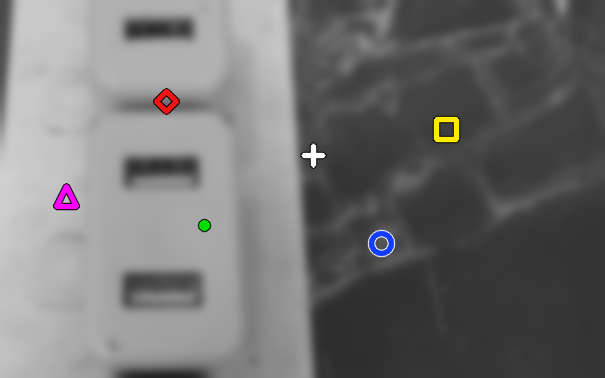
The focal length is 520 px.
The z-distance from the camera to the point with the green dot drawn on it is 8.4cm.
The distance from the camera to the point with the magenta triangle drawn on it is 12.2cm.
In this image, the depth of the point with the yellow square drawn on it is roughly 19.0cm.
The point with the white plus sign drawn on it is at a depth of 17.6cm.
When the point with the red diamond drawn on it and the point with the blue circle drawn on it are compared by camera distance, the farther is the point with the blue circle drawn on it.
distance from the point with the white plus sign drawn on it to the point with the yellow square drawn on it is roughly 4.5cm
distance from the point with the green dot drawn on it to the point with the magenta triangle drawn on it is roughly 5.7cm
